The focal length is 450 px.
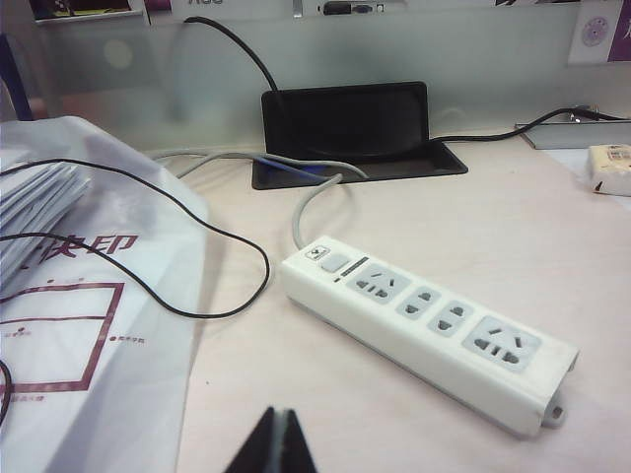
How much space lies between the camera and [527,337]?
26.0cm

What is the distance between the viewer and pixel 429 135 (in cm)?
66.0

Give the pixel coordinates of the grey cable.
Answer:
(307, 200)

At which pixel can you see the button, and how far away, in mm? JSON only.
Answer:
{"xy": [335, 262], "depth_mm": 332}

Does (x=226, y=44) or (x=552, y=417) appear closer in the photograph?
(x=552, y=417)

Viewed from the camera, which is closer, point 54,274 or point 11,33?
point 54,274

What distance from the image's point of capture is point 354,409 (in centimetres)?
26.5

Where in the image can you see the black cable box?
(350, 129)

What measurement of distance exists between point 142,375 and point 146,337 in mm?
29

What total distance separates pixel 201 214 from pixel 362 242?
150 millimetres

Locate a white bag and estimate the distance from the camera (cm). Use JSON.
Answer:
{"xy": [80, 326], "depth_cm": 29.5}

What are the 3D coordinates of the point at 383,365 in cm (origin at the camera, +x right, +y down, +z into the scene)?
(3.9, 8.3, 29.2)

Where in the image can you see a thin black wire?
[225,234]

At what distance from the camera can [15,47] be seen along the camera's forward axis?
516 millimetres

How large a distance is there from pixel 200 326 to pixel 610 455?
10.35 inches

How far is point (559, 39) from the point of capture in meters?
0.613

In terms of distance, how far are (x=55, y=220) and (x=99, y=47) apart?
0.957 ft

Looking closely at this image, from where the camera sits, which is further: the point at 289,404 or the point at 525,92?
the point at 525,92

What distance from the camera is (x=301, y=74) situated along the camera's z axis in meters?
0.606

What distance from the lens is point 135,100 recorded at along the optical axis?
0.603 metres

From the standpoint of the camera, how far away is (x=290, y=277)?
33.2 cm

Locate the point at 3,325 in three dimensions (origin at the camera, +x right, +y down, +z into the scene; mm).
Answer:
(-209, 57, 292)

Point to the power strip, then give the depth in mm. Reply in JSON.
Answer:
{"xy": [426, 330], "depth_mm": 268}
